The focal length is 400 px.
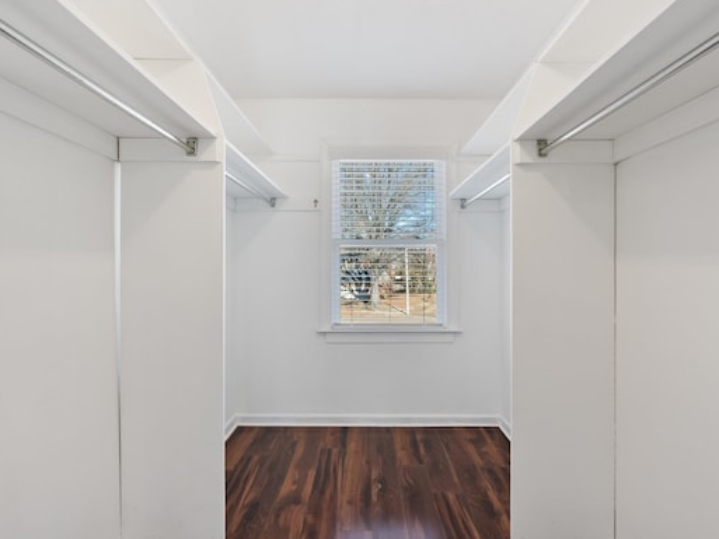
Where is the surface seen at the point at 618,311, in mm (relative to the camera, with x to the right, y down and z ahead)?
(1099, 177, 1662)

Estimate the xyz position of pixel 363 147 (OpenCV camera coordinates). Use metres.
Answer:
(0.04, -0.97, 3.16)

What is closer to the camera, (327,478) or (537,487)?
(537,487)

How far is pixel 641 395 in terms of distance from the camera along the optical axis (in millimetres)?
1528

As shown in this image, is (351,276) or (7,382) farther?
(351,276)

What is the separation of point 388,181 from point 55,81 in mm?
2329

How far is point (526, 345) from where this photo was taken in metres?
1.71

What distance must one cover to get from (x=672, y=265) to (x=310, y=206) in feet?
7.91

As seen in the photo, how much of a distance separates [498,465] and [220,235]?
7.34 feet

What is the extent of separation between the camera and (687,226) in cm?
129

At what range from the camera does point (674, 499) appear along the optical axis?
4.46ft

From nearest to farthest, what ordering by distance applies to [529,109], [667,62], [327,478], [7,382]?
1. [667,62]
2. [7,382]
3. [529,109]
4. [327,478]

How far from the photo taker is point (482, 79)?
2735mm

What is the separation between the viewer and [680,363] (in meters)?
1.33

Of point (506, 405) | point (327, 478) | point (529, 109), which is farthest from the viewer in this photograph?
point (506, 405)

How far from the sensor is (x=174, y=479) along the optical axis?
176 centimetres

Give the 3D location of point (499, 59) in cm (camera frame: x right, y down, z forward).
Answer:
(88, -132, 246)

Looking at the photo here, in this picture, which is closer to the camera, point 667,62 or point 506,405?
point 667,62

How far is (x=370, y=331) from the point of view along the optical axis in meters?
3.20

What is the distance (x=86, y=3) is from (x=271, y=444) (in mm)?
2678

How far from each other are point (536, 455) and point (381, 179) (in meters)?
2.21

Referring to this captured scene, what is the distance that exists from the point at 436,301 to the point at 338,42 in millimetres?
1986

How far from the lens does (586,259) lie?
169cm
